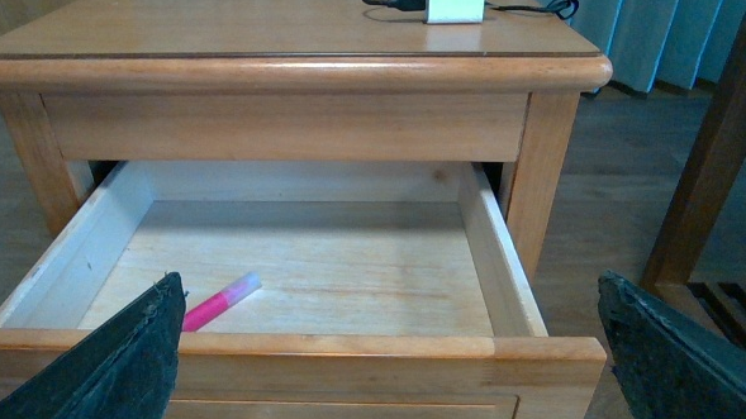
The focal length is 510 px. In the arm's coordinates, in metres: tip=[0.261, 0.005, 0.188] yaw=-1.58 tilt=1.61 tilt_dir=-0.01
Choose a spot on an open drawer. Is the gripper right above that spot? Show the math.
Open drawer: pixel (314, 344)
Spot straight below the gripper: below the picture
Gap right in the picture ≈ -0.026 m
Gap up in the picture ≈ 0.106 m
Picture right, in the arm's axes = (cos(yaw), sin(yaw)) = (cos(-1.58), sin(-1.58)) = (-0.009, -1.000)
Picture up, in the arm's axes = (-sin(yaw), cos(yaw)) = (1.000, -0.009)
Move = gap right · picture right + gap up · picture up = -0.026 · (-0.009, -1.000) + 0.106 · (1.000, -0.009) = (0.106, 0.025) m
New position = tip + move = (0.261, 0.005) + (0.106, 0.025) = (0.367, 0.030) m
Length of the move = √(0.106² + 0.025²) = 0.109 m
Lined up (within 0.02 m)? 0.109 ≥ 0.02, so no
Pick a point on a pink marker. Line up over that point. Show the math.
Pink marker: pixel (221, 304)
Spot straight below the gripper: below the picture
Gap right in the picture ≈ -0.114 m
Gap up in the picture ≈ 0.231 m
Picture right, in the arm's axes = (cos(yaw), sin(yaw)) = (cos(-1.58), sin(-1.58)) = (-0.009, -1.000)
Picture up, in the arm's axes = (-sin(yaw), cos(yaw)) = (1.000, -0.009)
Move = gap right · picture right + gap up · picture up = -0.114 · (-0.009, -1.000) + 0.231 · (1.000, -0.009) = (0.232, 0.112) m
New position = tip + move = (0.261, 0.005) + (0.232, 0.112) = (0.493, 0.117) m
Length of the move = √(0.232² + 0.112²) = 0.258 m
Already lined up (within 0.02 m)? 0.258 ≥ 0.02, so no
